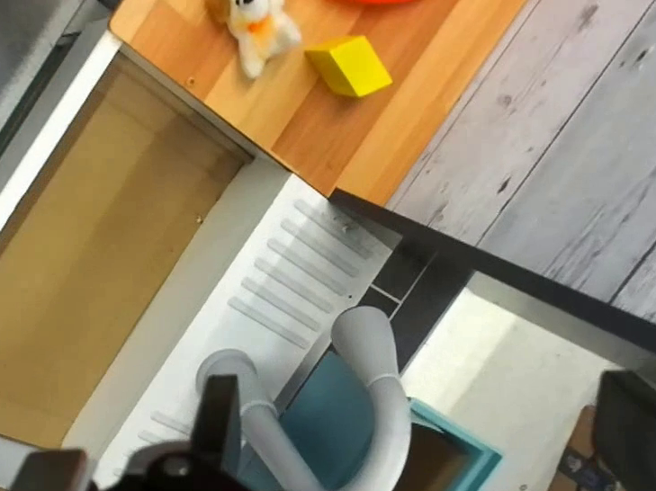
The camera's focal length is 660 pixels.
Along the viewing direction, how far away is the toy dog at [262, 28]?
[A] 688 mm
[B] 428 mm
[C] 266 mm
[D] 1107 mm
B
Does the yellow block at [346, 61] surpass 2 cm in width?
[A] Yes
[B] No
A
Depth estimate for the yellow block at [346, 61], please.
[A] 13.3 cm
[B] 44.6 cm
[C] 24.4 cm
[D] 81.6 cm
B
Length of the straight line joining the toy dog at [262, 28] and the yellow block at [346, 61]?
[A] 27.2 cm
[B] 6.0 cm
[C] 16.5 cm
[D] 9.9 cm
B
